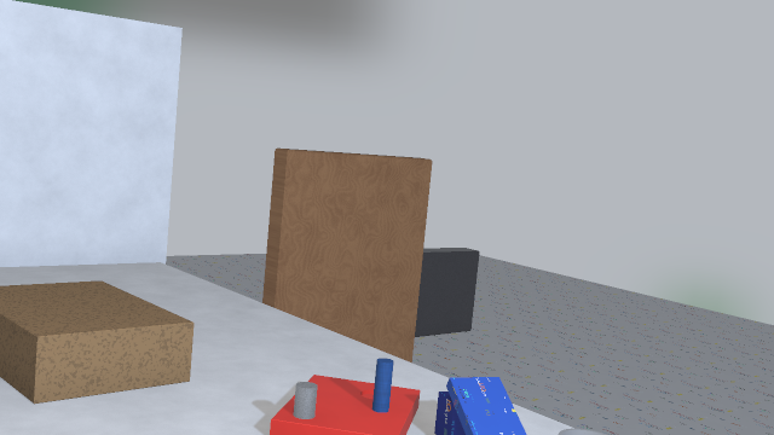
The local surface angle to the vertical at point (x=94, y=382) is 0 deg.
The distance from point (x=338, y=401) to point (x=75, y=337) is 29.6 cm.
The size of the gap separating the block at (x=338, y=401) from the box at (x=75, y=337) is 14.6 cm.
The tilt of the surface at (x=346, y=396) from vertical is 90 deg.
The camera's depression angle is 6 deg.
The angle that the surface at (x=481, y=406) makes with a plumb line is 62 deg.
